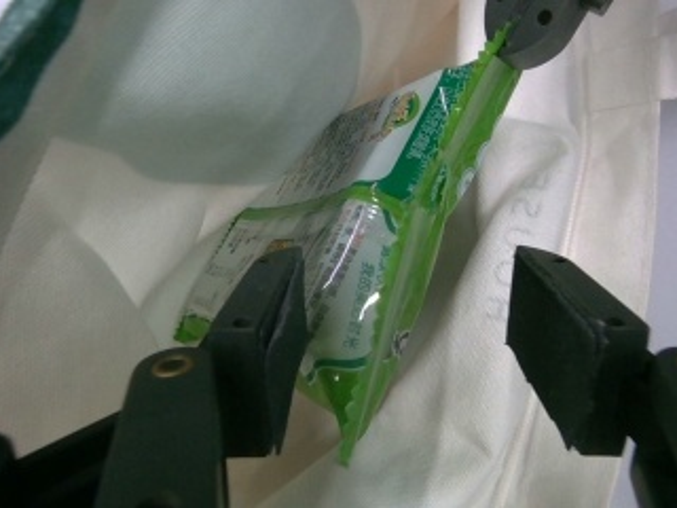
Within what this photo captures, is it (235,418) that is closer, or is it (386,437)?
(235,418)

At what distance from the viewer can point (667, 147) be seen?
212 mm

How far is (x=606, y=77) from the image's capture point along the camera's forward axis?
6.95 inches

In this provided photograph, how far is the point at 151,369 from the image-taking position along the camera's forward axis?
2.61 inches

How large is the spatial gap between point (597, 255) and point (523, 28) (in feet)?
0.303

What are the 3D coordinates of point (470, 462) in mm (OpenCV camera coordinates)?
(40, 64, 137)

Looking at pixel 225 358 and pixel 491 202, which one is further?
pixel 491 202

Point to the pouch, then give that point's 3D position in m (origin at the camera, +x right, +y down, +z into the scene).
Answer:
(371, 263), at (0.007, 0.002, 0.099)

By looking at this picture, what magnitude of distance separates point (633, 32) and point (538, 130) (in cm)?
6.2

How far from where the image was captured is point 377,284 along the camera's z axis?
0.097 m

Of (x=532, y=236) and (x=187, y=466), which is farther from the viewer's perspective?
(x=532, y=236)

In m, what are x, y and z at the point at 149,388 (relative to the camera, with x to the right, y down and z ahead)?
(-0.025, 0.018, 0.063)

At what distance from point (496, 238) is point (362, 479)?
8.7cm

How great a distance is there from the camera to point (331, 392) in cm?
9.7

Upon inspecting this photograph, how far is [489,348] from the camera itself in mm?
142

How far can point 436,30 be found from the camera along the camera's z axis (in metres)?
0.217

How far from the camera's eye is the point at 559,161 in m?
0.153

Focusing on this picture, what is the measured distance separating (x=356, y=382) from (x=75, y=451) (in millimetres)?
50
